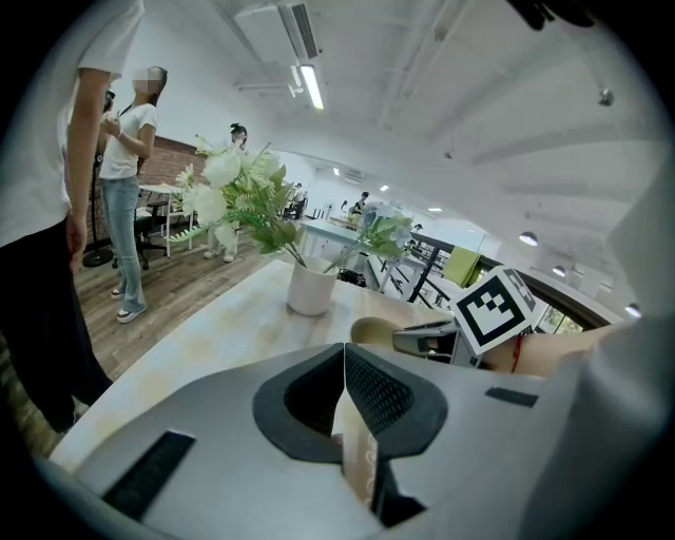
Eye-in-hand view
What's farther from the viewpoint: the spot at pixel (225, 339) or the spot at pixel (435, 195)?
The spot at pixel (435, 195).
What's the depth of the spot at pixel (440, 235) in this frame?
About 4.56 m.
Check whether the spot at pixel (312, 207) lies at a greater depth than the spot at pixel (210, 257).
Yes.
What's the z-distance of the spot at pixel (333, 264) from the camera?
About 0.30 m.
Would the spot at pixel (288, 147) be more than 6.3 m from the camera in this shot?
No.
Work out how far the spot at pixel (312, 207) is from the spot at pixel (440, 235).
About 4.45 m.
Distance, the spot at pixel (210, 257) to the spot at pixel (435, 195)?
About 4.69 m.
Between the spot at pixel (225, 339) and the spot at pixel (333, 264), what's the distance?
About 0.21 m.
